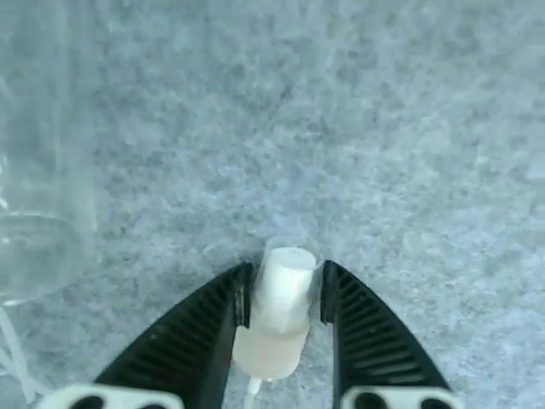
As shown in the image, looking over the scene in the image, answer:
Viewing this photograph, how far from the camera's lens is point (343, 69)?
97mm

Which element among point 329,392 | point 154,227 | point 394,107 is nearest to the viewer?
point 394,107

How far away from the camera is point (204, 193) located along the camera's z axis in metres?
0.12

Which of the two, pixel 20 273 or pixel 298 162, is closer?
pixel 298 162

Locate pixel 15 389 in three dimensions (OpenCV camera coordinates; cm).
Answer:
(-11.8, 8.2, 16.9)

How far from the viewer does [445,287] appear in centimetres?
12.5

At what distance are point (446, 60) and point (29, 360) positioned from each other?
186mm

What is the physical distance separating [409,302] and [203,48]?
0.10m

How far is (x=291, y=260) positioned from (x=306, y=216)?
0.02m

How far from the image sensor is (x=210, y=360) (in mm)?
86

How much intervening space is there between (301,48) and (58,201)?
3.42 inches

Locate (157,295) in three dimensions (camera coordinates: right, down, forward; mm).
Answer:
(-44, 32, 135)

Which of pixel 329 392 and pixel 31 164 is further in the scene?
pixel 329 392

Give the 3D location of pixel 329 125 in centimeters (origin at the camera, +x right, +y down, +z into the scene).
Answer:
(1.3, -2.1, 10.3)

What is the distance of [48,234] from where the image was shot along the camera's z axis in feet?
0.41

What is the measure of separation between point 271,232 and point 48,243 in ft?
0.25

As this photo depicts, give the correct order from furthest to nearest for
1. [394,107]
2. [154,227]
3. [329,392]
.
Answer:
[329,392] > [154,227] > [394,107]

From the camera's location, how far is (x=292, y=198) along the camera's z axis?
11.4 centimetres

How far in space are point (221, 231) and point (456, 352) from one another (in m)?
0.09

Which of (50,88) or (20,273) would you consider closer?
(50,88)

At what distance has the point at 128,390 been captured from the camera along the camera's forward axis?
73mm

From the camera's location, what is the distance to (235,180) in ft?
0.37

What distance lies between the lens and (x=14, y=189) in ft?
0.39
